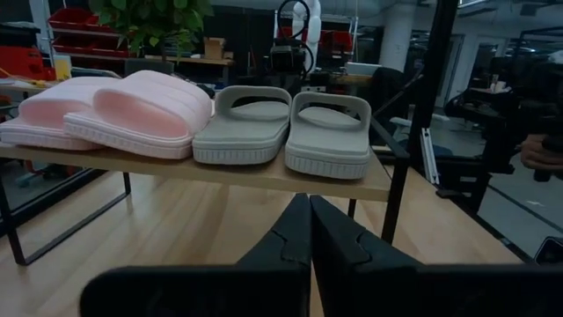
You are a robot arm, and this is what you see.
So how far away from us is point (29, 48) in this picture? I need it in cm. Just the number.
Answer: 236.4
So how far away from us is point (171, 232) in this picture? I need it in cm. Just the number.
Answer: 41.7
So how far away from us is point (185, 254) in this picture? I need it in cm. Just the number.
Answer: 37.1
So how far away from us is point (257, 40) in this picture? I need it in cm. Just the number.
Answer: 498.5
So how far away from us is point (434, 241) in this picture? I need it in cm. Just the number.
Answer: 44.3
